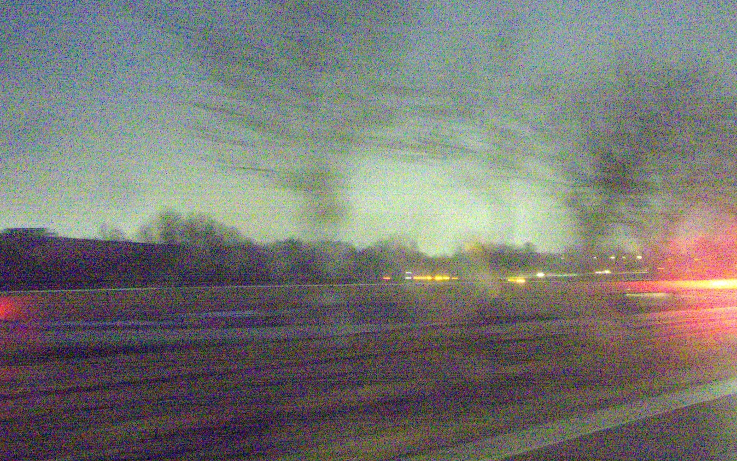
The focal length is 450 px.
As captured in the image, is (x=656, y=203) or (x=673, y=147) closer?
(x=673, y=147)

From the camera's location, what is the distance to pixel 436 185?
1178cm

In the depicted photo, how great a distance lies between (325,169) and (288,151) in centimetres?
74

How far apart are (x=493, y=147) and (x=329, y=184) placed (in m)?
5.65

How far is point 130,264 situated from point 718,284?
66.1 meters

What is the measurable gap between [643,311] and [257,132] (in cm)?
603

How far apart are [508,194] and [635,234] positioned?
1013cm

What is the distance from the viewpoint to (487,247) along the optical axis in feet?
37.4

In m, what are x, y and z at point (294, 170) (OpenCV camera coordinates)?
(-1.39, -1.06, 8.51)

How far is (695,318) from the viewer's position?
21.9ft

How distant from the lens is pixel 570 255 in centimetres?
1339

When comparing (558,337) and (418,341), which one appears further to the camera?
(418,341)

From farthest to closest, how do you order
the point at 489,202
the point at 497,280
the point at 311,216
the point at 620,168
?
the point at 620,168 > the point at 489,202 > the point at 311,216 > the point at 497,280

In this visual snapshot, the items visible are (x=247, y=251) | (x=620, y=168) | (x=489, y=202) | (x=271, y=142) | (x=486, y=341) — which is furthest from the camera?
(x=247, y=251)

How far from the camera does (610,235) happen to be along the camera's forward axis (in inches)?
520

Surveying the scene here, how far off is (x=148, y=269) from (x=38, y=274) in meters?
11.5

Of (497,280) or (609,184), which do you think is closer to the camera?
(497,280)

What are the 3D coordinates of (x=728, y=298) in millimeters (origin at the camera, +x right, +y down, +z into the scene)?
(6494, 1171, 8022)

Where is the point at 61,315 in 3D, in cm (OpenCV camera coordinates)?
(-204, 54, 303)

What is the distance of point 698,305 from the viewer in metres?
6.90

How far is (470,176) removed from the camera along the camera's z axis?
35.6ft

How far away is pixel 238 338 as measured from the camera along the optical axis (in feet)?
55.1

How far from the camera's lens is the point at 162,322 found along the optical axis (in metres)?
3.39
